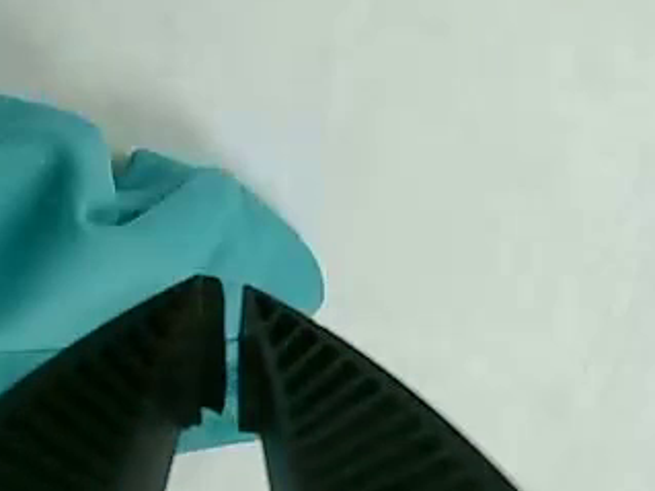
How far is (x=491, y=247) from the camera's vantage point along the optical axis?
279mm

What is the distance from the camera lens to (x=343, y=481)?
0.097 m

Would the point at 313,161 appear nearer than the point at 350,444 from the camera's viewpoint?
No

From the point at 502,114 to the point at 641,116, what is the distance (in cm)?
4.3

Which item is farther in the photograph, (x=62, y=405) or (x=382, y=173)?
(x=382, y=173)

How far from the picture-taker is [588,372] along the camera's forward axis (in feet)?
0.946

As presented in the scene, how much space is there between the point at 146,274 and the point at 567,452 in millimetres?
143

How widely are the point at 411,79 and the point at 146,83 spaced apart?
3.01 inches

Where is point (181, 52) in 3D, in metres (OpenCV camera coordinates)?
(-0.041, -0.054, 0.255)

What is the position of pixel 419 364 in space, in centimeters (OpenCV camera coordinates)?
(2.6, 3.4, 27.7)

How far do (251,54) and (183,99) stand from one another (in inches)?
0.91

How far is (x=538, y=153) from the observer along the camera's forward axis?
0.917ft

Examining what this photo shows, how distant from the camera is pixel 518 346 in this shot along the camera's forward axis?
28.3 centimetres

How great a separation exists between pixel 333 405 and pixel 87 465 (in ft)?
0.093

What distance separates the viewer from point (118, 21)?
0.251 m

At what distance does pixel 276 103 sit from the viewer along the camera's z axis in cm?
26.2

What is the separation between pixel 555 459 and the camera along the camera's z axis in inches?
11.35

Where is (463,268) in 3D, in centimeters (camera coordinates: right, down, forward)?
(3.9, 0.6, 27.7)

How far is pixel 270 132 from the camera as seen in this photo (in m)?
0.262

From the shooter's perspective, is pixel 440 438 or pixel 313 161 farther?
pixel 313 161

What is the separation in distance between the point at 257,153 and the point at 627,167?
0.111m
